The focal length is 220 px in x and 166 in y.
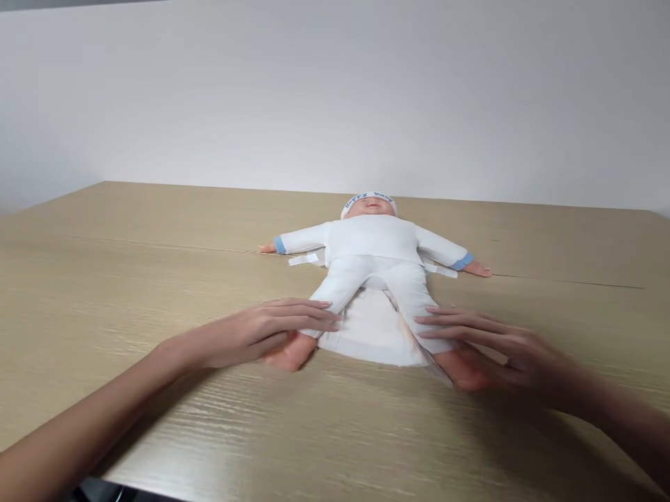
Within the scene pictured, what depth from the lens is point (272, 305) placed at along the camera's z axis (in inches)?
11.11

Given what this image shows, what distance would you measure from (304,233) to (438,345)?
1.072 ft

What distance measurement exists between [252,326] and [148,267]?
1.202 feet

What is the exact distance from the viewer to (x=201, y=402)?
256 mm

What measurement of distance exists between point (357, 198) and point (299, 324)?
0.360m

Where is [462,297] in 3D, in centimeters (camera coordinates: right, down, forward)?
(22.4, 10.9, 42.1)

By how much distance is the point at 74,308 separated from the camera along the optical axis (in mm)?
364

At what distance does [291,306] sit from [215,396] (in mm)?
168

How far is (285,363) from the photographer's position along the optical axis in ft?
0.902

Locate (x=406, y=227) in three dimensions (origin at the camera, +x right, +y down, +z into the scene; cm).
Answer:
(13.2, -6.0, 43.4)

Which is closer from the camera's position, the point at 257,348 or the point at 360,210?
the point at 257,348

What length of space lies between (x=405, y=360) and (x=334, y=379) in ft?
0.311

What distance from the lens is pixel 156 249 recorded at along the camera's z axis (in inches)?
19.06

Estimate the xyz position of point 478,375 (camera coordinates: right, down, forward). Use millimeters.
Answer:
(165, 193, 279)

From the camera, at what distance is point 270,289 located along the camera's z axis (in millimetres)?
397

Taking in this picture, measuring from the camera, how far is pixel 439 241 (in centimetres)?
44.0

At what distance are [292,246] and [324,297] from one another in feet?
0.564

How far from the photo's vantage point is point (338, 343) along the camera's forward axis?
0.305 metres

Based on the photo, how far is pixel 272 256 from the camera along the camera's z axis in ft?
1.507
